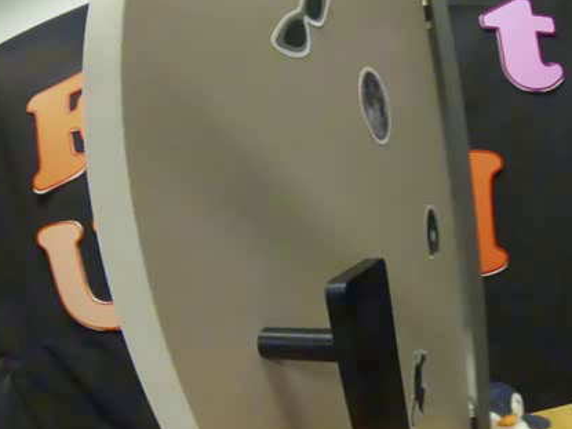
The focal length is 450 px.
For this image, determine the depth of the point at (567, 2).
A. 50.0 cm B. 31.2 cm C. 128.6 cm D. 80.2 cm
D.

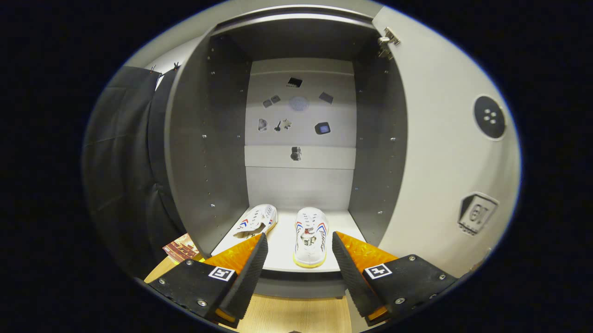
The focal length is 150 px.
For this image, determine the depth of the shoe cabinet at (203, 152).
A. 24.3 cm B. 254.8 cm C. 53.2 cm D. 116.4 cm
A.

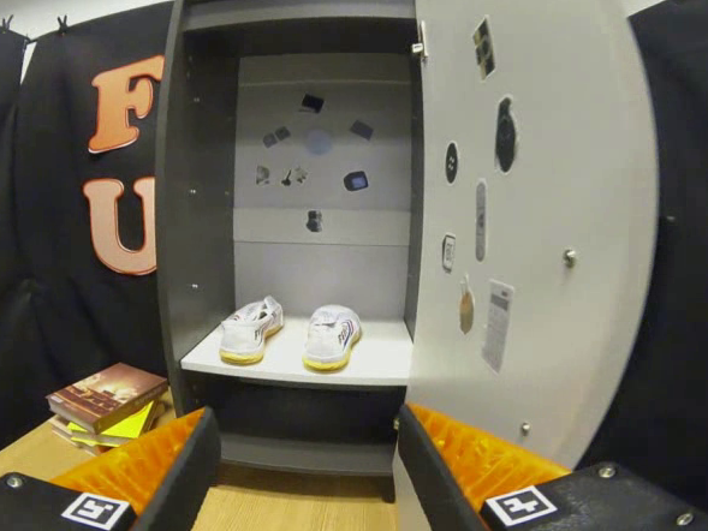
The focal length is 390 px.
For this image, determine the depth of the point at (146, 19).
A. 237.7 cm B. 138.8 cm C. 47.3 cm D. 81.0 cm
D.

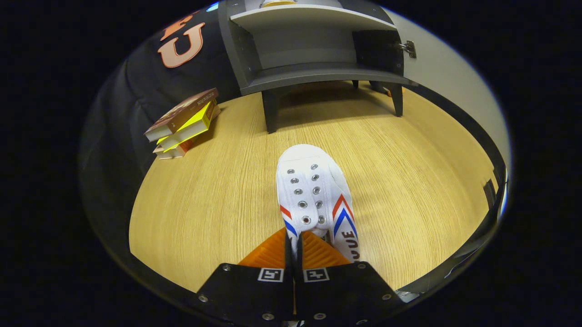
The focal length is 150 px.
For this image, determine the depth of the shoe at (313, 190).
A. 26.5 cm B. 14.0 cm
B.

